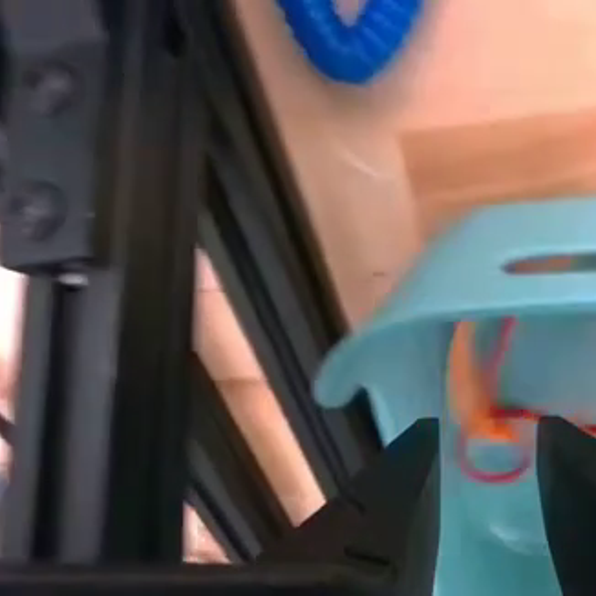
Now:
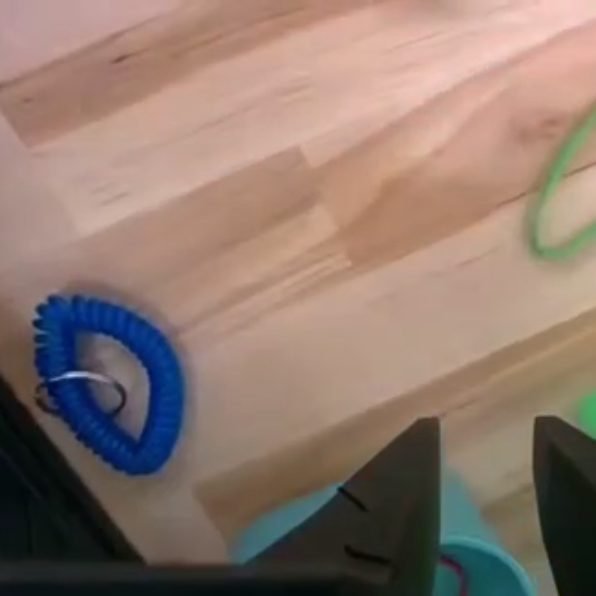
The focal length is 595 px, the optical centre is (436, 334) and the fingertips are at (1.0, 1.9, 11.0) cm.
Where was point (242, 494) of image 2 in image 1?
[459, 168]
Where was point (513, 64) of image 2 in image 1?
out of view
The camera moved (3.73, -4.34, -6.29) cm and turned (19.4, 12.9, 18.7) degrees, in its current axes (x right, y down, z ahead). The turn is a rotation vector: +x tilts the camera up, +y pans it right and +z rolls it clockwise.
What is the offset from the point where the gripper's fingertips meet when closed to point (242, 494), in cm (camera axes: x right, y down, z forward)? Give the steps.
In image 1: (459, 168)
Lens distortion: small
Without the rotation = (459, 168) rotated by (-19.4, -12.9, -18.7) degrees = (305, 393)
Parallax in y = 393 - 494 = -101 px
Pixels from centre = 393 - 334 = 59 px
Depth = (focal length × move down - pixels from centre × move ahead) / parallax = (595 × (-4.34) - 59 × (-6.29)) / (-101) = (-2582.3 - (-371.11)) / (-101) = -2211.19 / (-101) = 21.9 cm
Right of the camera = (x - centre x) × depth / focal length = (242 - 436) × 21.9 / 595 = -7.1 cm
Down from the camera = (y - centre y) × depth / focal length = (494 - 334) × 21.9 / 595 = 5.9 cm
Offset = (right, down, depth) - fingertips = (-7.1, 5.9, 21.9) - (1.0, 1.9, 11.0) = (-8.1, 4.0, 10.9) cm
Would closing now pinch that exact spot? no
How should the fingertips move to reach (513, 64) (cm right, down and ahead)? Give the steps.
In image 1: out of view, so can't triangulate
Estimated depth ≈ 17.7 cm
Right of the camera = (x - centre x) × depth / focal length = (513 - 436) × 17.7 / 595 = 2.3 cm
Down from the camera = (y - centre y) × depth / focal length = (64 - 334) × 17.7 / 595 = -8.0 cm
Offset = (right, down, depth) - fingertips = (2.3, -8.0, 17.7) - (1.0, 1.9, 11.0) = (1.3, -9.9, 6.7) cm
Would closing now pinch that exact spot? no
